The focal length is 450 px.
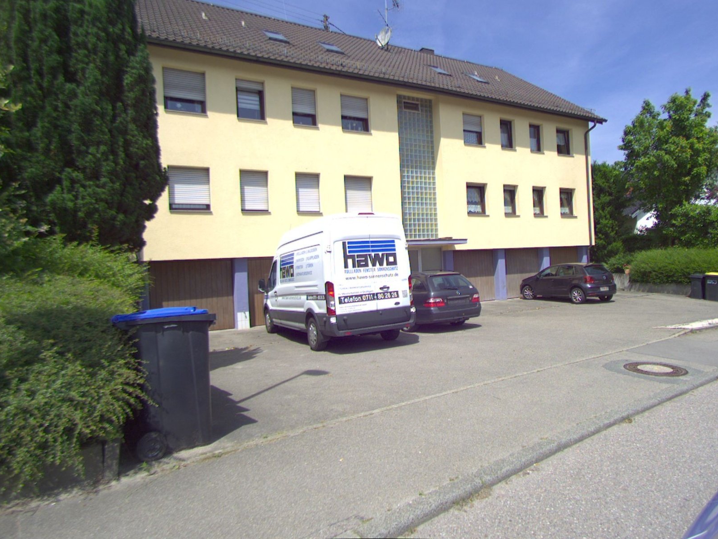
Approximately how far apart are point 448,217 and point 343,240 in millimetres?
9382

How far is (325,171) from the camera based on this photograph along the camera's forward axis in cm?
1500

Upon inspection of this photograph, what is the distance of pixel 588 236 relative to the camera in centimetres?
2082

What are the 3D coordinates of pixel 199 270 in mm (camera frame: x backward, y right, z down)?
(-13723, -4804, 27)

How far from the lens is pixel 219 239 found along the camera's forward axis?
1353 centimetres

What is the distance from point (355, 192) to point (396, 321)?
25.0ft

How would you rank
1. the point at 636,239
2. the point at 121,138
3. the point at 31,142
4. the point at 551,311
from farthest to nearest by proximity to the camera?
the point at 636,239 > the point at 551,311 > the point at 121,138 > the point at 31,142

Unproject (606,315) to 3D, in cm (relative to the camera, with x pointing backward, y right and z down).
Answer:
(-1216, 692, 124)

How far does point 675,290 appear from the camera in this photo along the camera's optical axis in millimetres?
17983

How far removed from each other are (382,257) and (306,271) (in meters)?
1.74

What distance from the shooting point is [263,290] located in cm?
1260

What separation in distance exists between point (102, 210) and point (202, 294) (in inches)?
311

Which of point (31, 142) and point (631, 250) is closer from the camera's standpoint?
point (31, 142)

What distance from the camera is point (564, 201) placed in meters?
20.3

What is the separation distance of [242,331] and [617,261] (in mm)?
17890

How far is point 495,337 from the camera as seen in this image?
30.7 feet

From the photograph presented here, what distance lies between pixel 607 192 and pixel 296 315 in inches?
731

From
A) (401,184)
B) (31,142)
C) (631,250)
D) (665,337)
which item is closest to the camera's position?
(31,142)

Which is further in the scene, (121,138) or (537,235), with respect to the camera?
(537,235)

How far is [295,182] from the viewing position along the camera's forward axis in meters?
14.8

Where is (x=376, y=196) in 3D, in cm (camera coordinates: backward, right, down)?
(-1583, 65, -252)

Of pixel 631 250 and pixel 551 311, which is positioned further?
pixel 631 250

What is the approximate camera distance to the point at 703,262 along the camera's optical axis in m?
16.9
